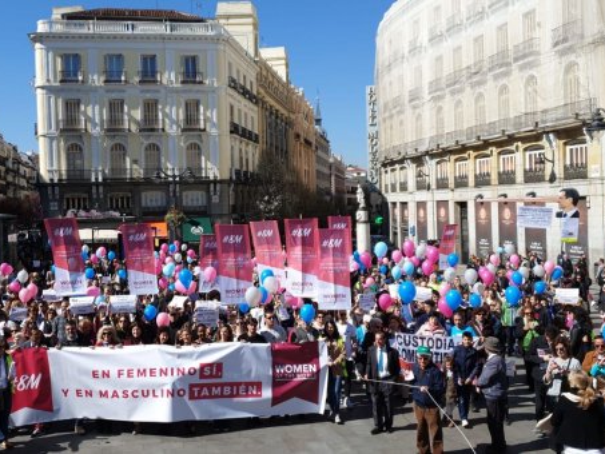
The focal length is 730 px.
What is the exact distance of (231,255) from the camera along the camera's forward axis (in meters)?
16.4

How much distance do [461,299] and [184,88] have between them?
124 feet

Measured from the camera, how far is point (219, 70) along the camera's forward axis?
49.3 meters

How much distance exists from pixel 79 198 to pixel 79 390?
3916cm

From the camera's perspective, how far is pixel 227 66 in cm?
5076

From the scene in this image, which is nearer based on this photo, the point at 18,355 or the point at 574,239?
the point at 18,355

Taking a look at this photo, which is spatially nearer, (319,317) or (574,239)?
(319,317)

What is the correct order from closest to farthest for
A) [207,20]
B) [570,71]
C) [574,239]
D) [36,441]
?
[36,441], [574,239], [570,71], [207,20]

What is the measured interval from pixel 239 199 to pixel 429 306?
132 ft

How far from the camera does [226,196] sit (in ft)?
164

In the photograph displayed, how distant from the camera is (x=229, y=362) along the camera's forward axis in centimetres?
1021

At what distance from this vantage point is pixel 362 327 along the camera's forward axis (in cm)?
1214

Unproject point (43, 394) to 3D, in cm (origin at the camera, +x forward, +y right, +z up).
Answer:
(1009, -367, -238)

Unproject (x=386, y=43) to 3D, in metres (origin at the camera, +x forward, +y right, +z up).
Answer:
(49.93, 5.69, 12.49)

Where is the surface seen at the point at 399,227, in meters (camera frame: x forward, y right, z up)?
(48.70, 6.43, -0.04)

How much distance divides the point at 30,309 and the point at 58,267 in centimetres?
216

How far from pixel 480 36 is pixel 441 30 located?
4147mm

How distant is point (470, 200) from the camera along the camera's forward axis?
38709 mm

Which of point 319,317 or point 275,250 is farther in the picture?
point 275,250

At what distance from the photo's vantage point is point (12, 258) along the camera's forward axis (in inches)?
1298

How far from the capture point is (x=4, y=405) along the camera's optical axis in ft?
31.6

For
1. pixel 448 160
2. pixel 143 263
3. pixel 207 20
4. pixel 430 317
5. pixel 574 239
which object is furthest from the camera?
pixel 207 20

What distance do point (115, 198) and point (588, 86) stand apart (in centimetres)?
2995
